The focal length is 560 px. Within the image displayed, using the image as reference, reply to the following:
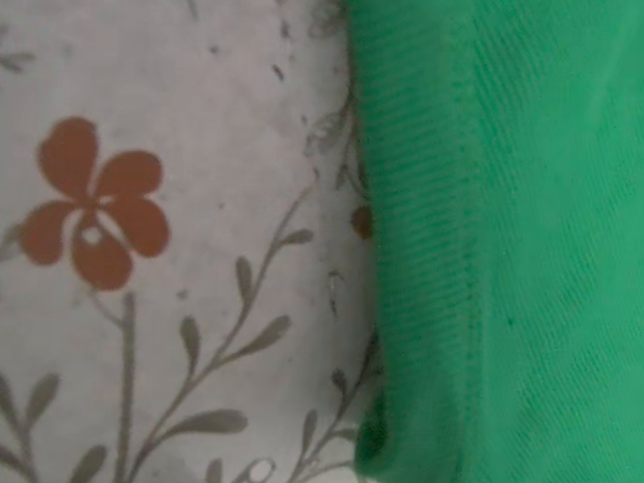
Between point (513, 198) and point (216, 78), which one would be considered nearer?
point (216, 78)

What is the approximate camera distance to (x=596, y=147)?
11.5 centimetres

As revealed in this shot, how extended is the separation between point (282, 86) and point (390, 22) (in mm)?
18

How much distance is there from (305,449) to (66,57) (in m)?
0.070

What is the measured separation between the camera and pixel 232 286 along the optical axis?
0.086m

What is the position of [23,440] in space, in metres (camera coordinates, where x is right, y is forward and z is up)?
(-0.039, 0.076, -0.024)

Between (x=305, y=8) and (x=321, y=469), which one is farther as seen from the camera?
(x=321, y=469)

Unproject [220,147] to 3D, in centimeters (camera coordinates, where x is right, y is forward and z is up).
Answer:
(-1.4, 8.1, 1.2)

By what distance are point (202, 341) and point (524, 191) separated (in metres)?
0.065

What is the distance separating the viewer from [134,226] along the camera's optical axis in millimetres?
77

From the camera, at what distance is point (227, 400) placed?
0.091m

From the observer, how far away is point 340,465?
0.107m

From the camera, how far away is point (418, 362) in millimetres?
98

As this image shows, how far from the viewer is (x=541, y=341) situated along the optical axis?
0.404ft

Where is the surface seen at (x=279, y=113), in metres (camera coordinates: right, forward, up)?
(-0.006, 0.084, 0.018)

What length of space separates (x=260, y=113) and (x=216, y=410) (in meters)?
0.044

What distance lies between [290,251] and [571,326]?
77 mm

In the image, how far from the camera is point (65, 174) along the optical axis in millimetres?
72

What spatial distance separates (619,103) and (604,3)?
22 millimetres

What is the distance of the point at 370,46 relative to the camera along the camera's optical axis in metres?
0.085

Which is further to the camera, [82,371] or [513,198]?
[513,198]
